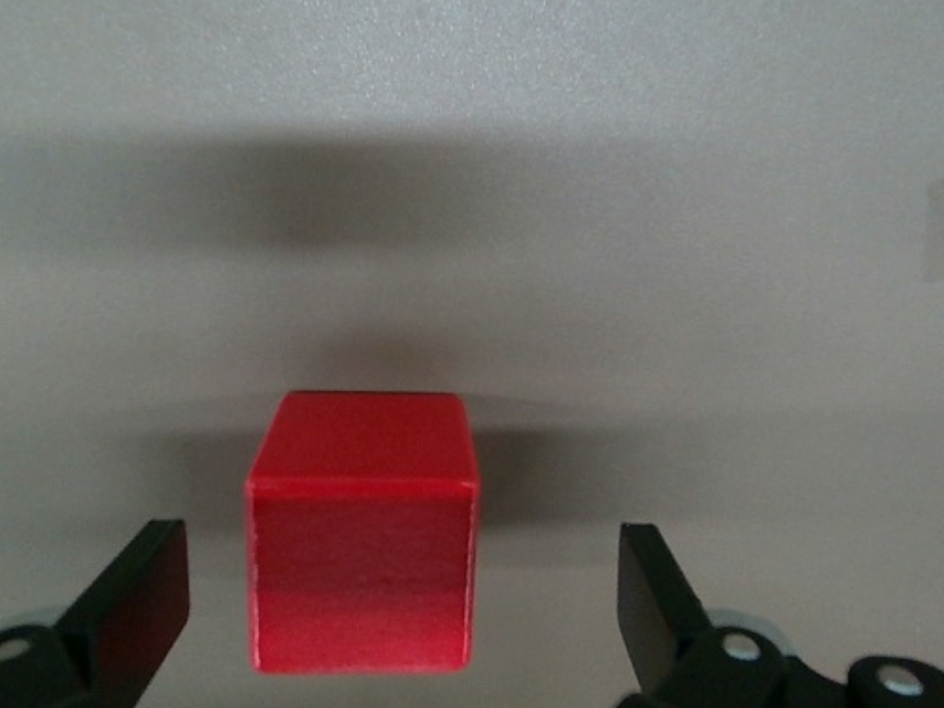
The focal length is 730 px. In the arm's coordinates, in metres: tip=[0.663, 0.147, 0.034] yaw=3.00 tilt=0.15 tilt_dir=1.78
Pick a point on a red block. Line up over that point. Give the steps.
Red block: pixel (363, 480)
Going straight down, the gripper lands at: (405, 539)
Offset right in the image ≈ -0.009 m
Offset up in the image ≈ 0.014 m
Image right, in the arm's axes = (cos(yaw), sin(yaw)) = (cos(3.00), sin(3.00)) = (-0.990, 0.141)
Image up, in the arm's axes = (-sin(yaw), cos(yaw)) = (-0.141, -0.990)
Move = offset right × image right + offset up × image up = -0.009 × (-0.990, 0.141) + 0.014 × (-0.141, -0.990) = (0.007, -0.015) m
Target = tip + move = (0.663, 0.147) + (0.007, -0.015) = (0.670, 0.132) m
Distance to move = √(0.007² + (-0.015)²) = 0.017 m
Lined up already (within 0.02 m)? 0.017 < 0.02, so yes
